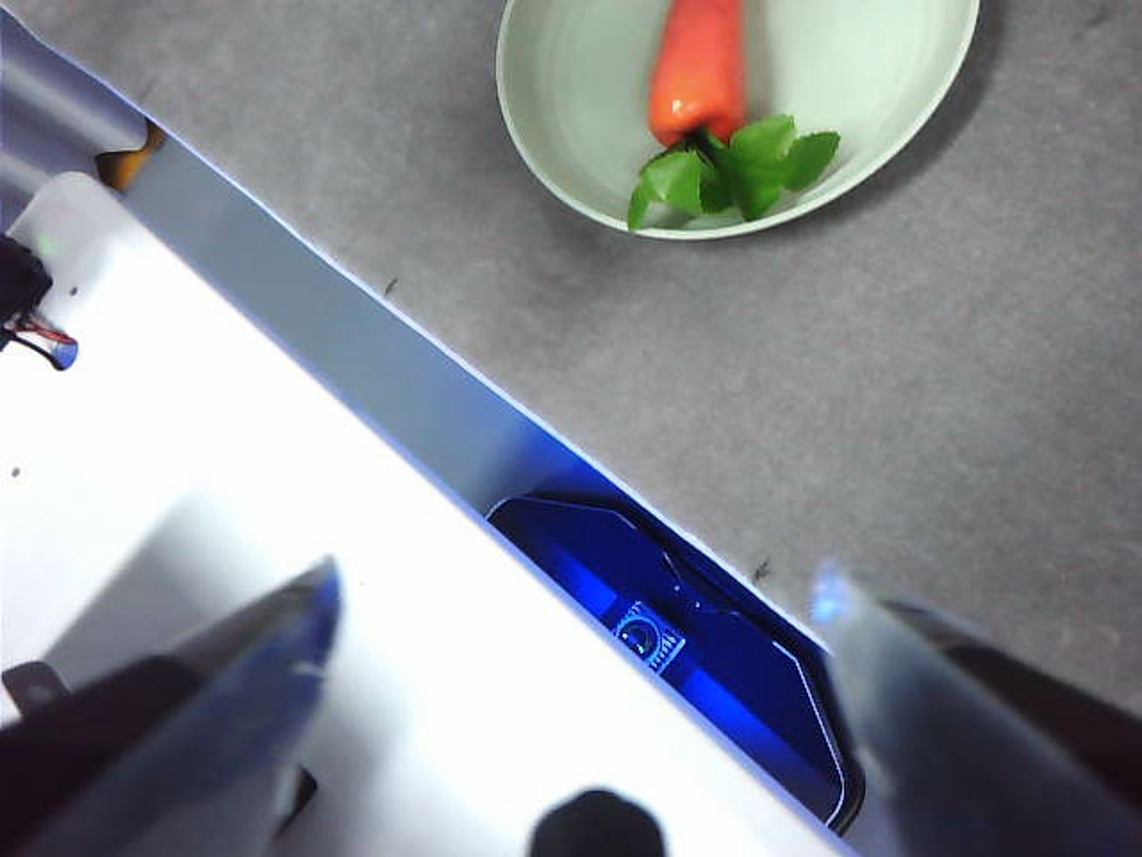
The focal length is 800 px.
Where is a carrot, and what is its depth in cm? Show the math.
Pixel: (700, 72)
Endpoints: (653, 73), (744, 73)
Apparent size = 744 - 653 = 91 px
True size: about 3.6 cm
Depth = focal length * true size / apparent size = 800 * 3.6 / 91 = 31.6 cm
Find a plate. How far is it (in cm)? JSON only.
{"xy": [862, 70], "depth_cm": 33.2}
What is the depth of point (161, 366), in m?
0.426
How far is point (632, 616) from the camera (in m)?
0.911
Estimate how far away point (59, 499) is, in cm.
43.1
